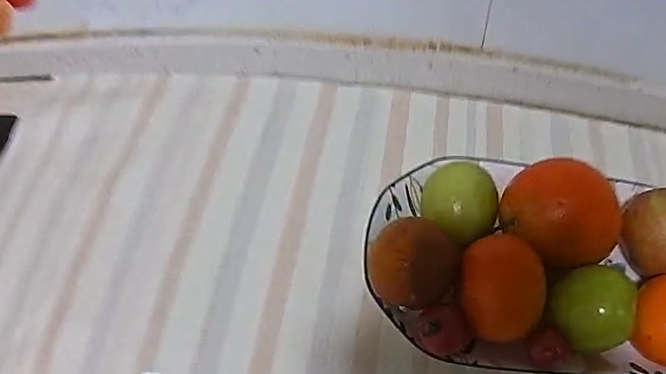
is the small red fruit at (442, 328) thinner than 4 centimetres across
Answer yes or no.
yes

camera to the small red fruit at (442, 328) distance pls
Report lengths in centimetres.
about 28.6 centimetres

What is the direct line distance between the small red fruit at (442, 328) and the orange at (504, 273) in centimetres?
about 4.6 centimetres

